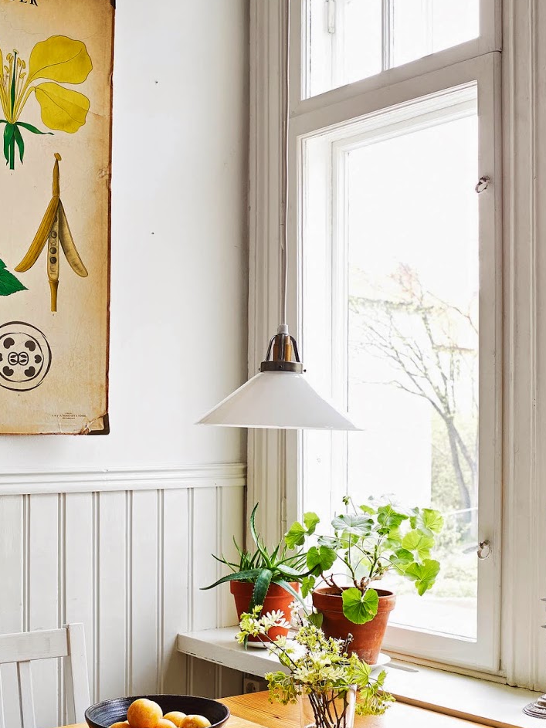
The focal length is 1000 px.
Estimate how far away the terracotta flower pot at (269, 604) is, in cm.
243.0
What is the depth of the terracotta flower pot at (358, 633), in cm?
219.3
